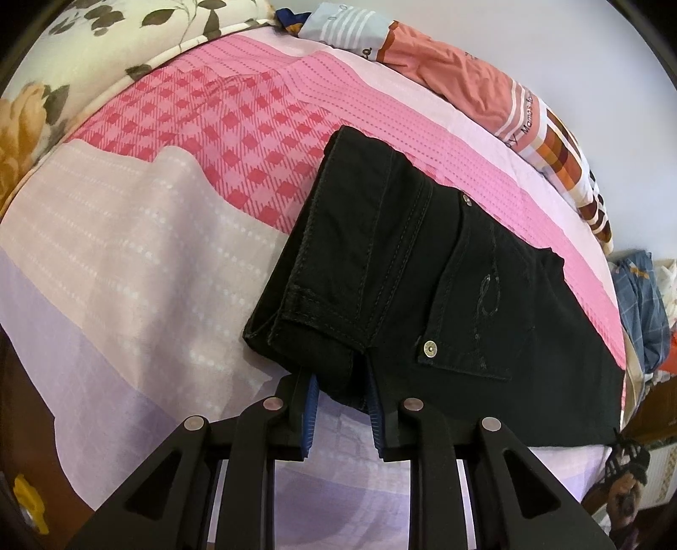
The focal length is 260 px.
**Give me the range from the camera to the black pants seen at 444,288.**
Depth: 15.0 cm.

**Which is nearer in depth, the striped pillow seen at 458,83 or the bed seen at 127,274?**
That would be the bed.

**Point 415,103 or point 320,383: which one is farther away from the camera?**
Point 415,103 is further.

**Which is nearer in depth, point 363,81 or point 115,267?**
It looks like point 115,267 is nearer.

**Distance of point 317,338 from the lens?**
It's roughly 10.1 cm from the lens.

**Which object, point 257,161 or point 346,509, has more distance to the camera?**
I'd go with point 257,161.

